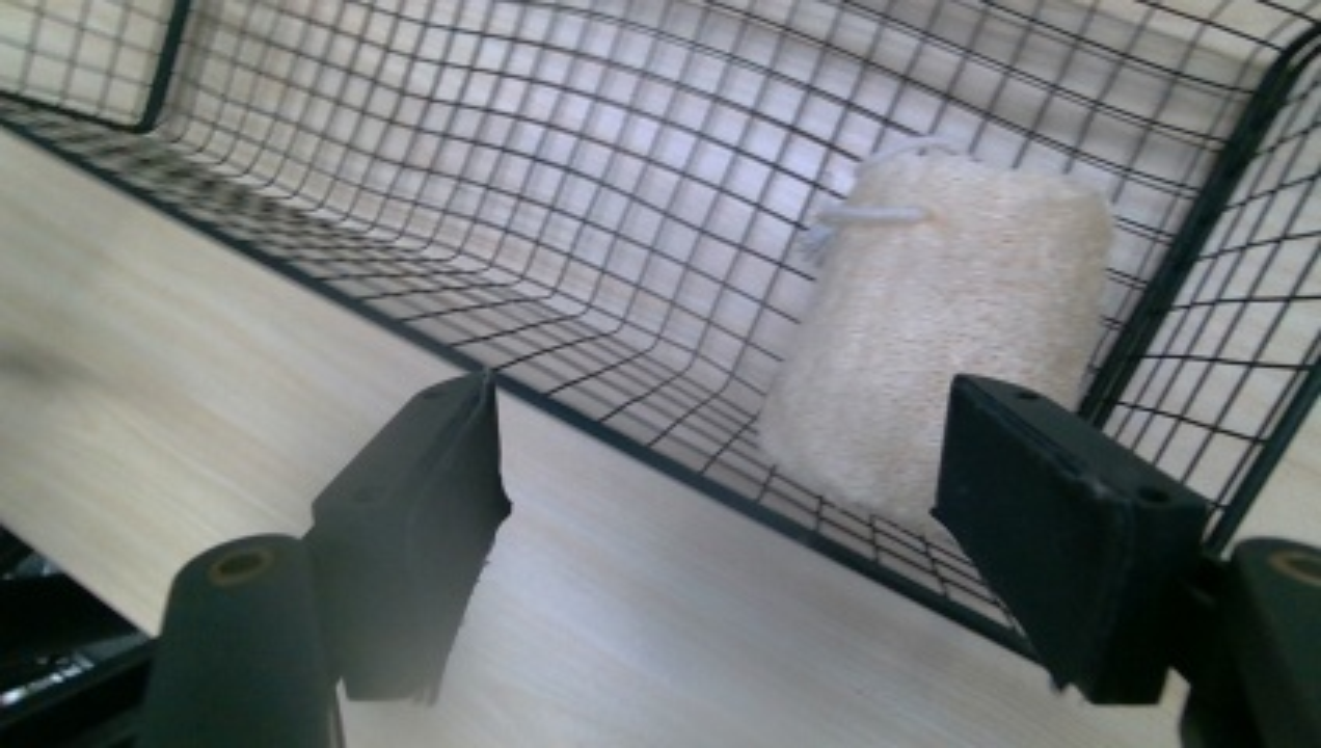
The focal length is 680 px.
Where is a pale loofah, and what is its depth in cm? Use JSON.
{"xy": [961, 282], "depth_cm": 13.8}
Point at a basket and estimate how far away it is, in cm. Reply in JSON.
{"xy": [534, 172], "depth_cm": 23.4}
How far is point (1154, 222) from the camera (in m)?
0.179
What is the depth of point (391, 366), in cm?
25.4
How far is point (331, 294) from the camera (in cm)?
16.1
